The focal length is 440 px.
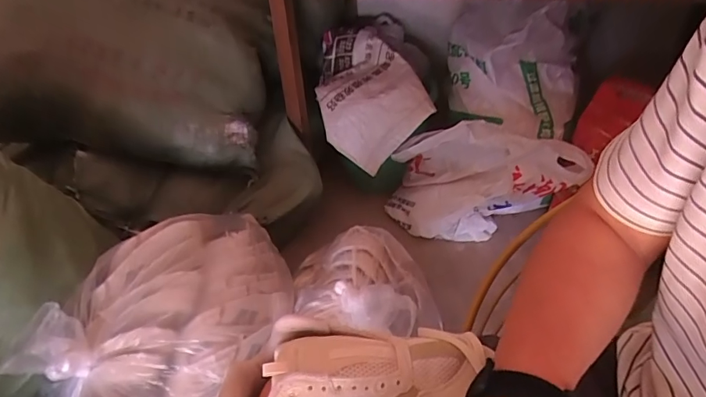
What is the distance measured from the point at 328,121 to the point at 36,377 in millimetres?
827

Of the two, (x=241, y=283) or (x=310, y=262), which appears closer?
(x=241, y=283)

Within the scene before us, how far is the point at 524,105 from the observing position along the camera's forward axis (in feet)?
3.55

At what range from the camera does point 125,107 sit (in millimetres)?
920

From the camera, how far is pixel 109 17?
0.96 metres

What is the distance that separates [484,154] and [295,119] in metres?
0.55

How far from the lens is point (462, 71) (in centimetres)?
115.0

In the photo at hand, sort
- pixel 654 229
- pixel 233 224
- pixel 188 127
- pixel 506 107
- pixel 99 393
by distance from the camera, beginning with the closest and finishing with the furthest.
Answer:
pixel 654 229, pixel 99 393, pixel 233 224, pixel 188 127, pixel 506 107

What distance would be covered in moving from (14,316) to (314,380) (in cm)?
50.7

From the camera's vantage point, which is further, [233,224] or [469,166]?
[469,166]

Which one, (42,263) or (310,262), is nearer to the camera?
(42,263)

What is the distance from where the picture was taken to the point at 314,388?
35.0 cm

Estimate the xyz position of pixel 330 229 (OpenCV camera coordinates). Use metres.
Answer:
(-0.067, 0.089, 1.303)

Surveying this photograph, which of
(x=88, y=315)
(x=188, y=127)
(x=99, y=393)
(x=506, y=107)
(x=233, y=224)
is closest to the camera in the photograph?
(x=99, y=393)

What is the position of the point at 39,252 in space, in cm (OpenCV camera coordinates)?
(-43.5, 7.5, 61.6)

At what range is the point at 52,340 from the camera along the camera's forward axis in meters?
0.61

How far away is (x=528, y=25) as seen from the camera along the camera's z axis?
3.076 feet

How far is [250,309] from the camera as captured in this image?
0.73 m

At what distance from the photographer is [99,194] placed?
104.2cm

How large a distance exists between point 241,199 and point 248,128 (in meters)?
0.19

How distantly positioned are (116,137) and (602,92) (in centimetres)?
107.7

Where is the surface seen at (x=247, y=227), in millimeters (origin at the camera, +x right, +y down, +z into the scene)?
(-209, 58, 881)

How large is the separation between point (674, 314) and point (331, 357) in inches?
10.33
